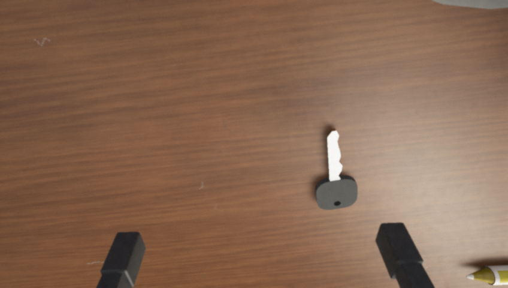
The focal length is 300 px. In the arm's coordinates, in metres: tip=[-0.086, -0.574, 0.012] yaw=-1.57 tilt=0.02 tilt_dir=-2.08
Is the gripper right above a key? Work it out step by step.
Key: at (335, 185)
Spot straight below the gripper: (256, 168)
Gap right in the image ≈ 0.043 m
Gap up in the image ≈ -0.012 m
Image right, in the arm's axes = (cos(yaw), sin(yaw)) = (cos(-1.57), sin(-1.57)) = (0.001, -1.000)
Image up, in the arm's axes = (-sin(yaw), cos(yaw)) = (1.000, 0.001)
Move = gap right × image right + gap up × image up = 0.043 × (0.001, -1.000) + (-0.012) × (1.000, 0.001) = (-0.012, -0.043) m
Target = tip + move = (-0.086, -0.574) + (-0.012, -0.043) = (-0.098, -0.617) m
Length of the move = √((-0.012)² + (-0.043)²) = 0.045 m
Lined up (within 0.02 m)? 0.045 ≥ 0.02, so no
